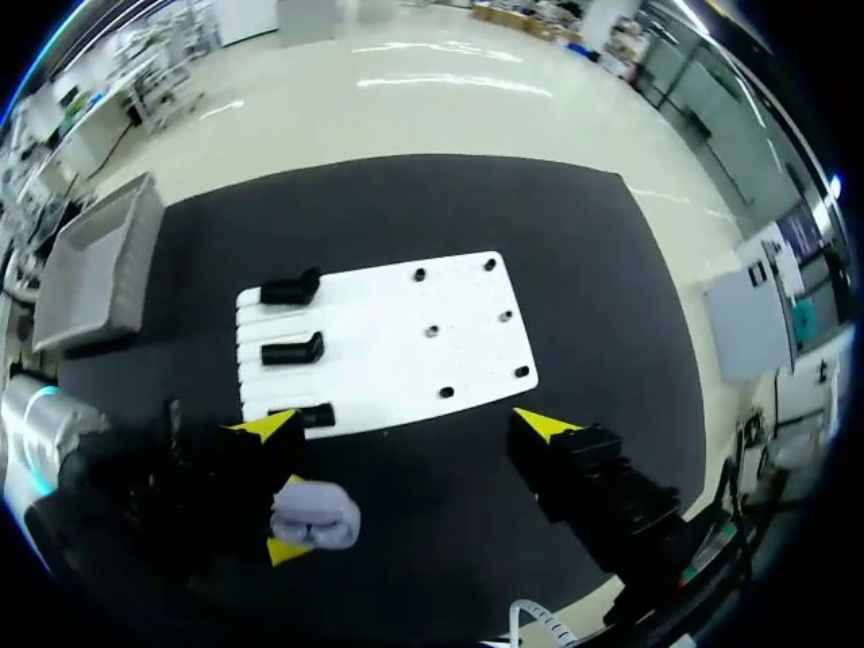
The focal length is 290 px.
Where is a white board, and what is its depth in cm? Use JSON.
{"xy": [382, 371], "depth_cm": 26.1}
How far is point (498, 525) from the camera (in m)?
0.224
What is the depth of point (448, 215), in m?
0.333
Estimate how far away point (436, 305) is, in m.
0.287
